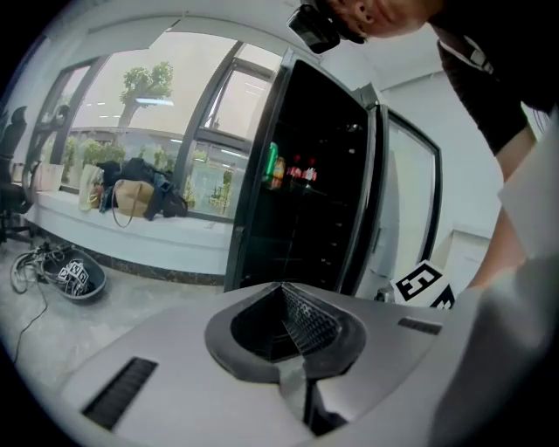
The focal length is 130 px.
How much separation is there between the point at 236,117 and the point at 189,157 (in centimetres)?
55.7

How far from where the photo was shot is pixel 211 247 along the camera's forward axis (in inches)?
29.72

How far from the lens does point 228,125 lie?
972 mm

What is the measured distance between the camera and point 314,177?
0.500 meters

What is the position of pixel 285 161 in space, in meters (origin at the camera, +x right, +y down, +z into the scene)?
(0.018, -0.232, 0.490)

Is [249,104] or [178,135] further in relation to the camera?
[249,104]

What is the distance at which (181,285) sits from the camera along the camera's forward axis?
2.216 ft

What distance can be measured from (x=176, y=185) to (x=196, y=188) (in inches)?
6.10

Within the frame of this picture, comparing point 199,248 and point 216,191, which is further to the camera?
point 216,191

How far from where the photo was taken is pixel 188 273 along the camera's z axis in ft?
2.321

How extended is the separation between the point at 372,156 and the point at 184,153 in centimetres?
113.4

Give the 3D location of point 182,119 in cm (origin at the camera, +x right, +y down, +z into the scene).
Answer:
(-80.2, -83.9, 77.0)

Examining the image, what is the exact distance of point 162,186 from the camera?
1.968 ft

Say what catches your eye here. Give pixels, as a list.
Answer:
- black fridge (305, 200)

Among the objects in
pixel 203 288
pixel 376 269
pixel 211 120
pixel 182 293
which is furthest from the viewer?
pixel 376 269

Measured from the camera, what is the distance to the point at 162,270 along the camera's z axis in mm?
634

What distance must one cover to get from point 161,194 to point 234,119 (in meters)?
0.896

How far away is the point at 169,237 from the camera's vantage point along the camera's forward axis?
2.101 ft
